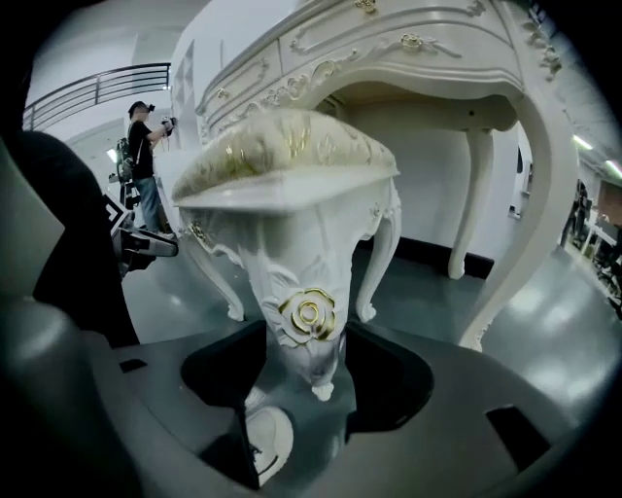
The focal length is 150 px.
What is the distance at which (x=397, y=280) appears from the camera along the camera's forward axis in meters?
0.525

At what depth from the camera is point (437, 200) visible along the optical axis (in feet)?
1.410

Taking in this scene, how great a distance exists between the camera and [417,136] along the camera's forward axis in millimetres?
359

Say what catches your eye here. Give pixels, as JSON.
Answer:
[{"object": "rose-carved leg", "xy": [305, 320]}]

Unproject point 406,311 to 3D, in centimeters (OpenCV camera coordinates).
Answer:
(31.4, 20.0, 40.7)

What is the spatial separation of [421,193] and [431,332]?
18.89 inches

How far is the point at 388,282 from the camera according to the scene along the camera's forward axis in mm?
526

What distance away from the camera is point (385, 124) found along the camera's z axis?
0.396m

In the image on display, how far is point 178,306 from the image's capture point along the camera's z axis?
1.443ft

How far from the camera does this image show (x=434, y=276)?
48.9 cm

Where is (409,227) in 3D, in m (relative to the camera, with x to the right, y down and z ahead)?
(0.425, -0.099, 0.553)

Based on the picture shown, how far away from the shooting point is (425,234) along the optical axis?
1.716 ft
